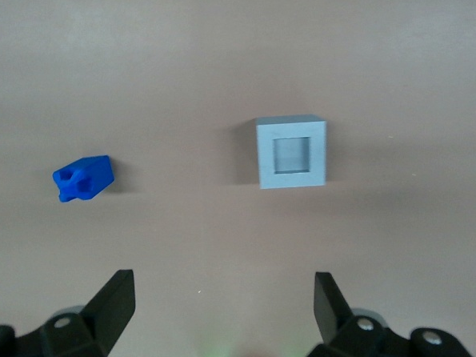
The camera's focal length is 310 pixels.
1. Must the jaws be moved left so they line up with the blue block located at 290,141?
No.
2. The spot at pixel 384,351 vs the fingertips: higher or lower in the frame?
Lower.
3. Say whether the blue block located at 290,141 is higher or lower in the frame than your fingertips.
Higher.
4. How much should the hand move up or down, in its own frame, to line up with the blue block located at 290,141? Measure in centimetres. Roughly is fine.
Up by 5 centimetres.
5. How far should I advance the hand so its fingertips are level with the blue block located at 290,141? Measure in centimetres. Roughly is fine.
Roughly 28 centimetres.
